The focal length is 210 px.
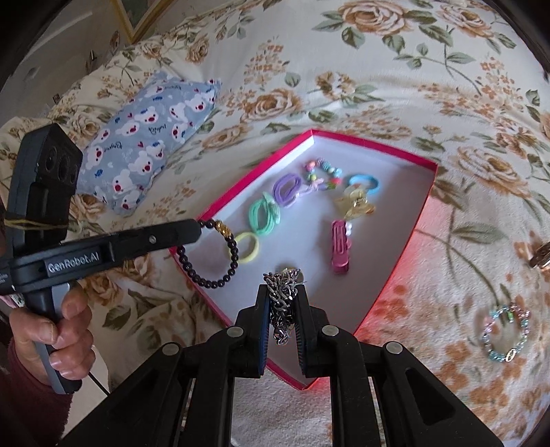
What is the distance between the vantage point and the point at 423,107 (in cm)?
32.4

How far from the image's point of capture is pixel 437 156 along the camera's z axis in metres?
0.24

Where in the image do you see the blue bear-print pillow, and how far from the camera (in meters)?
[151, 138], 0.483 meters

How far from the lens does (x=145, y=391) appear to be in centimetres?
4.6

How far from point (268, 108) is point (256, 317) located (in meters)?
0.57

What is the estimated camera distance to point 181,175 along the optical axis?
467 mm

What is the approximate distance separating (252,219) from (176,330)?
16.4cm

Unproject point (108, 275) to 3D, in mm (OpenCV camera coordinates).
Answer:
(-357, 83, 331)

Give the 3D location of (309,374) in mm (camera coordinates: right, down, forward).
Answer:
(12, 53, 68)

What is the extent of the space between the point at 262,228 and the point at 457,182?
27.2 centimetres

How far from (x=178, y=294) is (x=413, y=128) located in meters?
0.48

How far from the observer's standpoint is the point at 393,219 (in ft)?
0.66

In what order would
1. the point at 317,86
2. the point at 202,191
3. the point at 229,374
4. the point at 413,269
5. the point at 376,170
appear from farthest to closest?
the point at 317,86, the point at 202,191, the point at 376,170, the point at 413,269, the point at 229,374

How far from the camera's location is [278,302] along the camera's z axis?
0.11 meters

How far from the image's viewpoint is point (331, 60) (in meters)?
0.38

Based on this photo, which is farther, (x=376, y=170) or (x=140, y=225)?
(x=140, y=225)

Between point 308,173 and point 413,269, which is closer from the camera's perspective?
point 413,269

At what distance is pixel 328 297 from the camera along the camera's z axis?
0.18 metres
